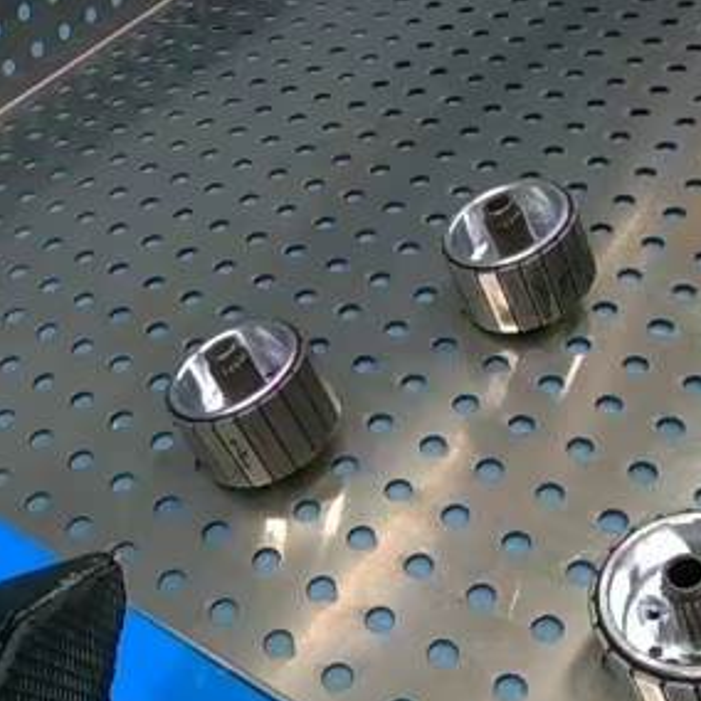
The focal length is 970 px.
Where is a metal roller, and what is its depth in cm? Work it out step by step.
Location: (255, 408)
Edges: (189, 441), (315, 369)
Apparent size = sqrt((315 - 189)**2 + (441 - 369)**2) = 145 px
Real size ~ 3.6 cm
Distance from the camera = focal length * real size / apparent size = 970 * 3.6 / 145 = 24.1 cm
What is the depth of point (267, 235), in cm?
31.9
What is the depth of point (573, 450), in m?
0.24
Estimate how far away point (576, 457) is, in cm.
23.7
